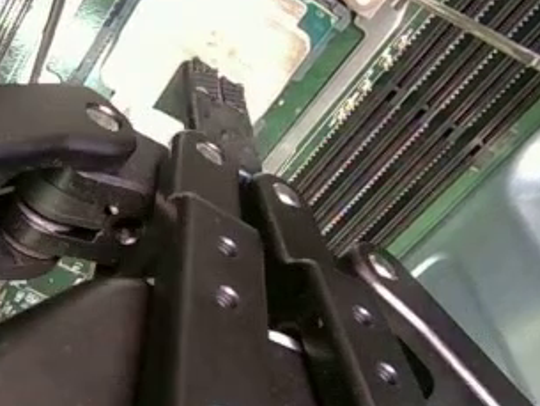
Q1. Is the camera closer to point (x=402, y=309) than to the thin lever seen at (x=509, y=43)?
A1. Yes.

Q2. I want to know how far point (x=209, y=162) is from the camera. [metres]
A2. 0.13 metres.

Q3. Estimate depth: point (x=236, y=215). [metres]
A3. 0.12 metres.

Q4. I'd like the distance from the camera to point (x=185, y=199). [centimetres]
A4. 11 centimetres.

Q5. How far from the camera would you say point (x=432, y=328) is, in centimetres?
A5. 12 centimetres.

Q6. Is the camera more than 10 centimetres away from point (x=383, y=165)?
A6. Yes.

